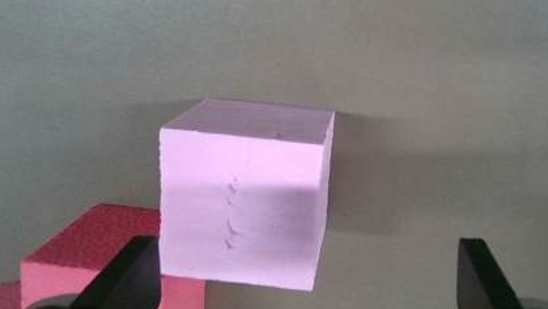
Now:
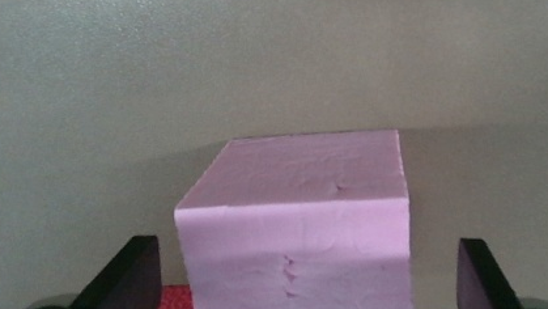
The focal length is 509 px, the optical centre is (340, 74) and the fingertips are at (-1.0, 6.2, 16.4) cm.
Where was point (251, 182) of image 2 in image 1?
[218, 122]
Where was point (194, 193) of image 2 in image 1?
[175, 122]
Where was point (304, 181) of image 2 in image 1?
[255, 127]
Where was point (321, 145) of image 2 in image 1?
[274, 111]
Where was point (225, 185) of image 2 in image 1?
[198, 121]
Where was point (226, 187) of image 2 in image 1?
[199, 122]
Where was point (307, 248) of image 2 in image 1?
[249, 172]
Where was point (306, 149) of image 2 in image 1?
[263, 111]
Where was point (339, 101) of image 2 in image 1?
[295, 82]
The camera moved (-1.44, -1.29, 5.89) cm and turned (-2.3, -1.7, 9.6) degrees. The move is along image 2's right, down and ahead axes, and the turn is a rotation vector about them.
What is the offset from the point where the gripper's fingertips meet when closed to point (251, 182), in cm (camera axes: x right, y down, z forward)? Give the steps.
In image 1: (218, 122)
Lens distortion: small
Corrected for the turn = (218, 122) rotated by (2.3, 1.7, -9.6) degrees = (242, 120)
Disparity in y = 120 - 182 = -62 px
Pixels from centre = 120 - 74 = 46 px
Depth = (focal length × move down - pixels from centre × move ahead) / disparity = (509 × (-1.29) - 46 × 5.89) / (-62) = (-656.61 - 270.94) / (-62) = -927.55 / (-62) = 15.0 cm
Right of the camera = (x - centre x) × depth / focal length = (251 - 340) × 15.0 / 509 = -2.6 cm
Down from the camera = (y - centre y) × depth / focal length = (182 - 74) × 15.0 / 509 = 3.2 cm
Offset = (right, down, depth) - fingertips = (-2.6, 3.2, 15.0) - (-1.0, 6.2, 16.4) = (-1.6, -3.0, -1.4) cm
Is that point where the fingertips would close? no
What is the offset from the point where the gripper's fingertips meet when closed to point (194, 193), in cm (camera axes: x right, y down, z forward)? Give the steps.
In image 1: (175, 122)
Lens distortion: small
Corrected for the turn = (175, 122) rotated by (2.3, 1.7, -9.6) degrees = (201, 126)
Disparity in y = 126 - 193 = -67 px
Pixels from centre = 126 - 74 = 52 px
Depth = (focal length × move down - pixels from centre × move ahead) / disparity = (509 × (-1.29) - 52 × 5.89) / (-67) = (-656.61 - 306.28) / (-67) = -962.89 / (-67) = 14.4 cm
Right of the camera = (x - centre x) × depth / focal length = (194 - 340) × 14.4 / 509 = -4.1 cm
Down from the camera = (y - centre y) × depth / focal length = (193 - 74) × 14.4 / 509 = 3.4 cm
Offset = (right, down, depth) - fingertips = (-4.1, 3.4, 14.4) - (-1.0, 6.2, 16.4) = (-3.1, -2.8, -2.0) cm
Is that point where the fingertips would close? no
